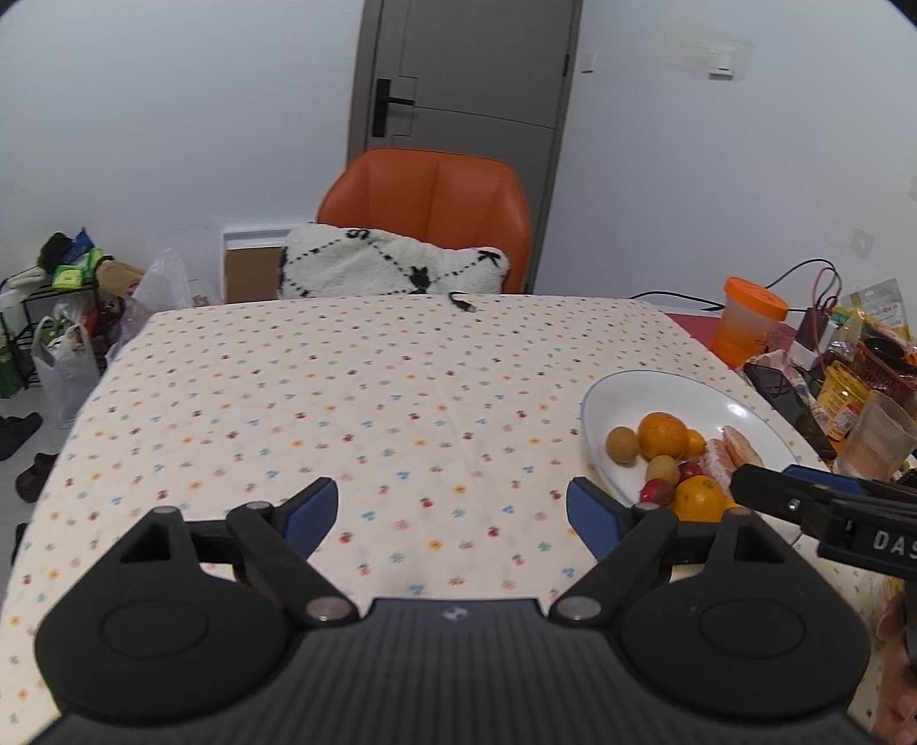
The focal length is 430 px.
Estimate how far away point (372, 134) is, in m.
1.407
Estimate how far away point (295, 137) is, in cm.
133.1
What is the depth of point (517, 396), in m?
0.375
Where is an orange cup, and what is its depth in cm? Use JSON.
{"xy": [752, 311], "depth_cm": 45.5}
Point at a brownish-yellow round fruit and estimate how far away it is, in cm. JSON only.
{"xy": [622, 446], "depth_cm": 29.7}
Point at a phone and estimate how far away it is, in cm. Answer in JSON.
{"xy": [768, 381], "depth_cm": 43.7}
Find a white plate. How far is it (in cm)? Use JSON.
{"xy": [625, 396], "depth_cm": 34.4}
